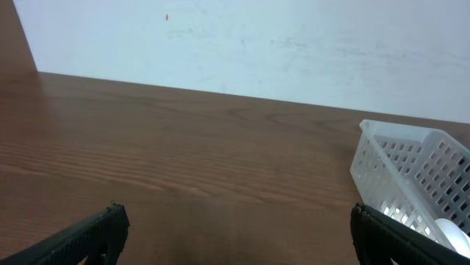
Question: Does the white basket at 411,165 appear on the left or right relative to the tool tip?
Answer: right

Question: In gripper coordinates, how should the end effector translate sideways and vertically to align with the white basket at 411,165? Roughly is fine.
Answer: right: 28 cm, down: 14 cm

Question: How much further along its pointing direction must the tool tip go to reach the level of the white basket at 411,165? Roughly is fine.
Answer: about 25 cm

